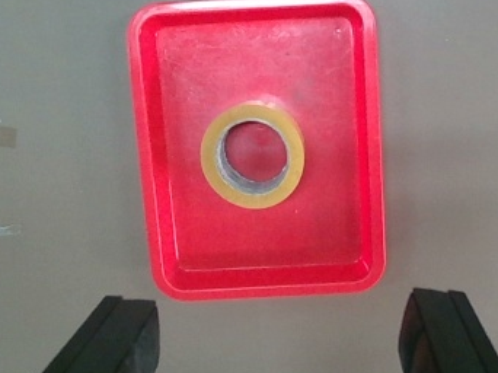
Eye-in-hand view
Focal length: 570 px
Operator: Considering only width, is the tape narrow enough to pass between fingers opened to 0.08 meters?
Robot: No.
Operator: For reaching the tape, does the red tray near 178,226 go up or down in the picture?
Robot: up
